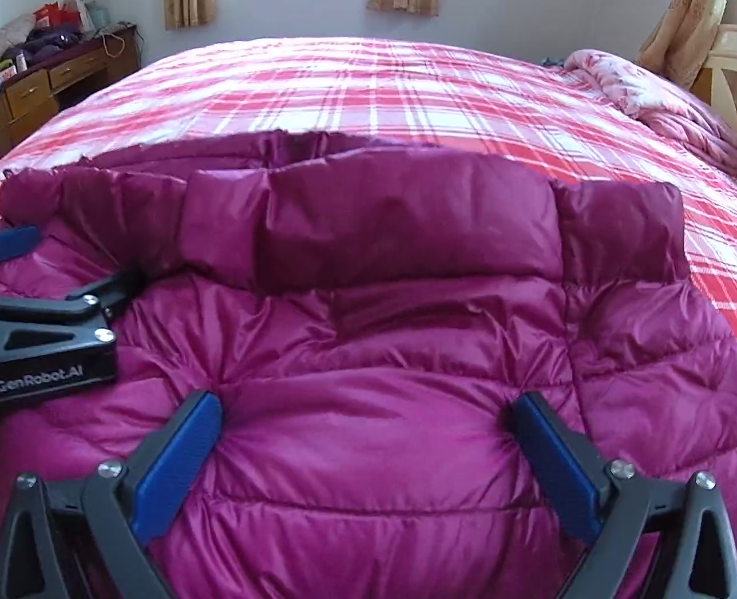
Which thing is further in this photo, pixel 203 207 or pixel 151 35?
pixel 151 35

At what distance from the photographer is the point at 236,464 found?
8.4cm

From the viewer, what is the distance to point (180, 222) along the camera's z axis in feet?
0.382

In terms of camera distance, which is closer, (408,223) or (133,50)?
(408,223)

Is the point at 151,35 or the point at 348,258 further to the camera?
the point at 151,35

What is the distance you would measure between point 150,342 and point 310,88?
0.366 m

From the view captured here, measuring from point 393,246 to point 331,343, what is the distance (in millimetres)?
38

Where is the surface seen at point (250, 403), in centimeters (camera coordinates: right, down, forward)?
(-3.5, 3.1, 9.7)

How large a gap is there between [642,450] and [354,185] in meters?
0.131

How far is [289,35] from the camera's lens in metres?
1.425

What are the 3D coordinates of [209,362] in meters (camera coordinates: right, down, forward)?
(-0.050, 0.020, 0.101)

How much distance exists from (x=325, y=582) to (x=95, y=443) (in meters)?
0.076

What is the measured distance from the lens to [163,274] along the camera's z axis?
0.122m

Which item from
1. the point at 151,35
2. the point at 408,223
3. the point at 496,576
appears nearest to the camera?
the point at 496,576

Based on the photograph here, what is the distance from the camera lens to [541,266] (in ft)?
0.383

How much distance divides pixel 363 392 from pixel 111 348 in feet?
0.258

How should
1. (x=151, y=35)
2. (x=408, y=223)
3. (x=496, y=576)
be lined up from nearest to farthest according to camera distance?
1. (x=496, y=576)
2. (x=408, y=223)
3. (x=151, y=35)

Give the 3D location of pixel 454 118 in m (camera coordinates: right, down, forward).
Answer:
(0.084, -0.177, 0.302)

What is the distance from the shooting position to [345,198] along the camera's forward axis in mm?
116

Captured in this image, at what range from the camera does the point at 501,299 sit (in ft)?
0.363

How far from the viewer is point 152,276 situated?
0.124 meters

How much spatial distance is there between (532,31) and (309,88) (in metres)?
1.780

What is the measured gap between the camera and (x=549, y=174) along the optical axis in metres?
0.237
